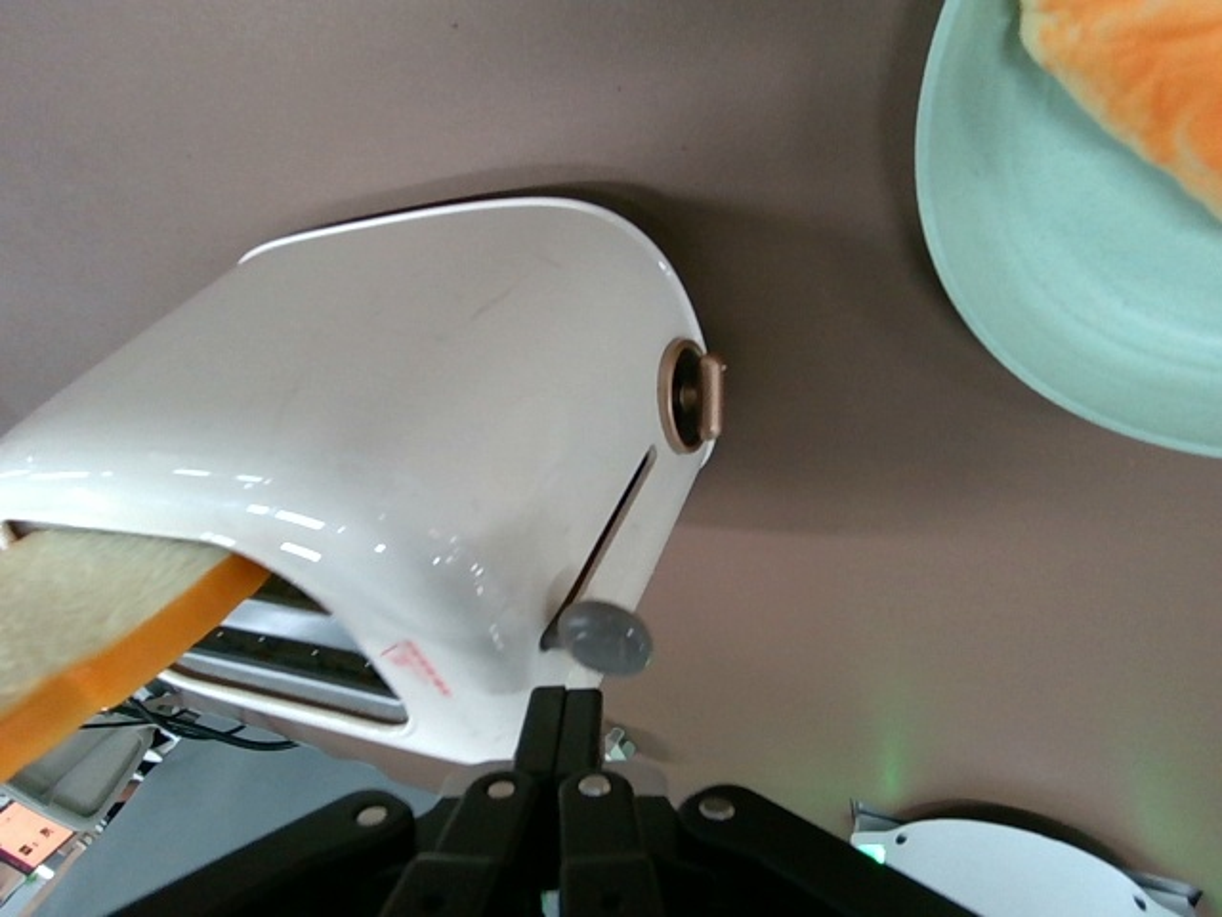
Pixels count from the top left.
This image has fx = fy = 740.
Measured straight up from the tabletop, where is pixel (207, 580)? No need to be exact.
about 17 centimetres
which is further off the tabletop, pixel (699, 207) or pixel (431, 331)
pixel (431, 331)
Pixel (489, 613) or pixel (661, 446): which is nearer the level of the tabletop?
pixel (661, 446)
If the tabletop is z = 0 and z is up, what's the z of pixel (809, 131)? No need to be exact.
about 0 centimetres
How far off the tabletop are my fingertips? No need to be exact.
about 17 centimetres
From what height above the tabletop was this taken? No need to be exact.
about 24 centimetres
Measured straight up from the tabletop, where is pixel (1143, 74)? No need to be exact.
about 4 centimetres
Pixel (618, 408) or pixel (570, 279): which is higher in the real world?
pixel (618, 408)
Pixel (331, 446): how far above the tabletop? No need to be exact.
about 14 centimetres
